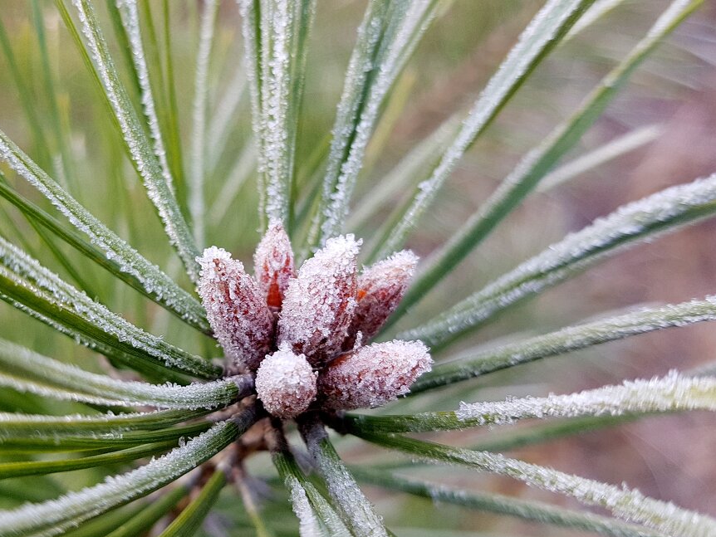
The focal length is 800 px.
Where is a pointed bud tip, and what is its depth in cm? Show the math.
Position in the image: (321, 301)
Edge pixels: (303, 353), (345, 236)
Size in the image = sqrt((345 - 303)**2 + (353 - 236)**2) = 124 px
Physical size ~ 1.3 cm
Distance from the camera = focal length * physical size / size in the image = 800 * 1.3 / 124 = 8.4 cm
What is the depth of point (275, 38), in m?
0.088
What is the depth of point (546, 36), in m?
0.086
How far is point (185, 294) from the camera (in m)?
0.090
